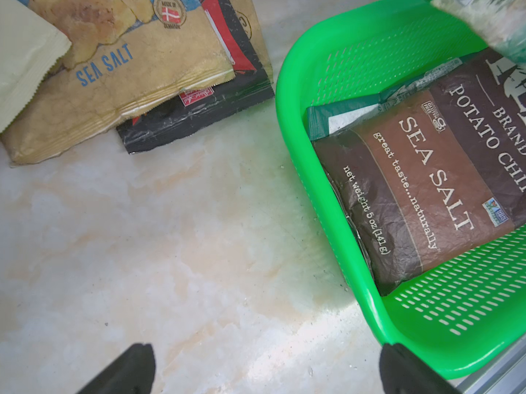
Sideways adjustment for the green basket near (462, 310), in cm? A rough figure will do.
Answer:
18 to the right
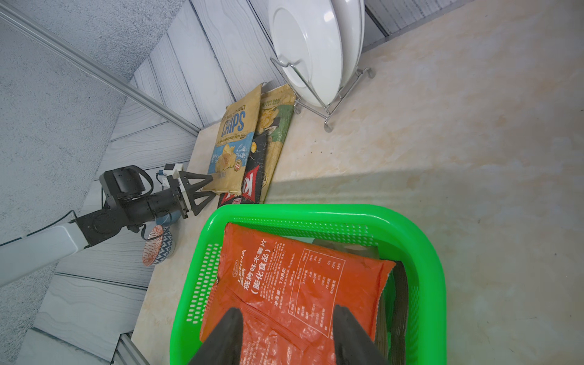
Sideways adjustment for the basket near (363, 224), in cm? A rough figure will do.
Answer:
8 to the right
